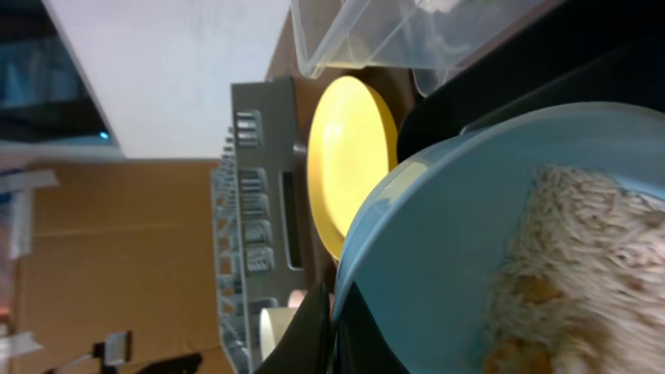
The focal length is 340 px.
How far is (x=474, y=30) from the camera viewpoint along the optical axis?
19.4 centimetres

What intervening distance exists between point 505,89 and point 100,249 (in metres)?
1.13

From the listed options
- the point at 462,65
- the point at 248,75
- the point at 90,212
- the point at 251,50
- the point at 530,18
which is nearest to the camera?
the point at 530,18

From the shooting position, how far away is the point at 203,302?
102.0 centimetres

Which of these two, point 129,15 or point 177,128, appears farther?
point 177,128

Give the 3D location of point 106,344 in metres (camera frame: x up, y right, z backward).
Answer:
(-0.217, -0.305, -0.456)

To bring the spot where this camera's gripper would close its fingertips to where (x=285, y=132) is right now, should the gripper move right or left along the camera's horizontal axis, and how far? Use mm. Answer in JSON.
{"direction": "left", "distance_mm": 70}

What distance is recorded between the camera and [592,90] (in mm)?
145

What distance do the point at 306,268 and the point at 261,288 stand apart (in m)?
0.07

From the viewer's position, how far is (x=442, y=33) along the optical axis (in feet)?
0.69

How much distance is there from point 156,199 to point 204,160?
0.19m

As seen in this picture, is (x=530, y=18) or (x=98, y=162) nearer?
(x=530, y=18)

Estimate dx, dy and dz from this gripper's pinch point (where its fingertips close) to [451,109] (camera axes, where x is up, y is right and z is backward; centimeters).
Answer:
(8.0, 7.2, -10.3)

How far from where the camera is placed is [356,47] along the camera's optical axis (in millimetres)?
176

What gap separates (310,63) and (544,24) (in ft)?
0.36

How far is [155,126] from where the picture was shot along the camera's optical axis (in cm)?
89.2

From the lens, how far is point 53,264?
0.93 meters

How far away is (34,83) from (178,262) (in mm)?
586

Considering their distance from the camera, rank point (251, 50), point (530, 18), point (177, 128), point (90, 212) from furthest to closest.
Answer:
point (90, 212) → point (177, 128) → point (251, 50) → point (530, 18)

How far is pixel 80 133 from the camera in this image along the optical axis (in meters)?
1.00

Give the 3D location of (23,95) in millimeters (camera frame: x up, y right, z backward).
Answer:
(230, -778, -849)

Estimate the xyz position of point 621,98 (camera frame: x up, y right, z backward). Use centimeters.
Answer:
(3.6, 11.9, -13.6)

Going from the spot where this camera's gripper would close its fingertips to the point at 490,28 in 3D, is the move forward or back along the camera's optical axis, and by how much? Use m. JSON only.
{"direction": "forward", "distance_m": 0.091}

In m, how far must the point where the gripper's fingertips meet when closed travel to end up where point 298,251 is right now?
0.41

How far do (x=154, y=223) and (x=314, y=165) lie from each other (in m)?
0.81

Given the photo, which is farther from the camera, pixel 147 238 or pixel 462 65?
pixel 147 238

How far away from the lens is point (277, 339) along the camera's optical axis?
0.35 meters
